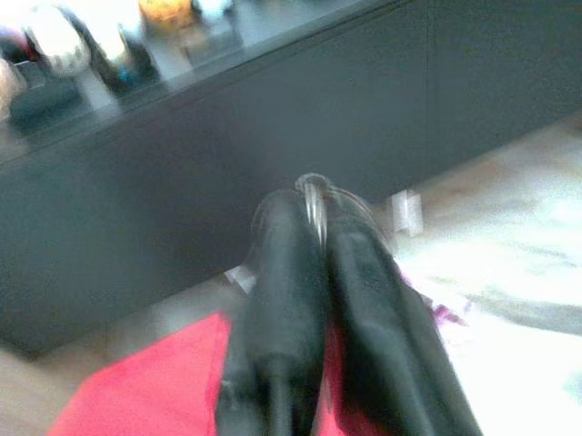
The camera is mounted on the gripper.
### What depth would a depth sensor at the camera report for the spot at pixel [569, 147]? (Unit: cm) Roughly is fine. Digits only.
91

### For my depth test, please say which of the spot at pixel [85, 402] and the spot at pixel [212, 62] is the farther object.
spot at pixel [212, 62]

### Measure how far the spot at pixel [85, 402] and the spot at pixel [359, 28] are from each other. (Unit: cm) Roughly is fine. Digits only.
48

### Looking at this photo, would you say the spot at pixel [486, 273] is nearer to the camera than the spot at pixel [331, 35]? Answer yes or no.
No.

### Find the distance between the spot at pixel [99, 129] and the camera. (Unit: cm) Roughly is fine. Digits only.
43

### I need to know if the spot at pixel [359, 28] is closer than 34cm to the camera. Answer yes or no.
No.

### distance from the spot at pixel [569, 147] to the spot at pixel [212, 62]? (Unit: cm) Roughly is fine. Digits only.
92

### Could you work out the distance between the spot at pixel [99, 129] and the spot at pixel [486, 273]? (Unit: cm) Roughly is fine. Digits only.
75

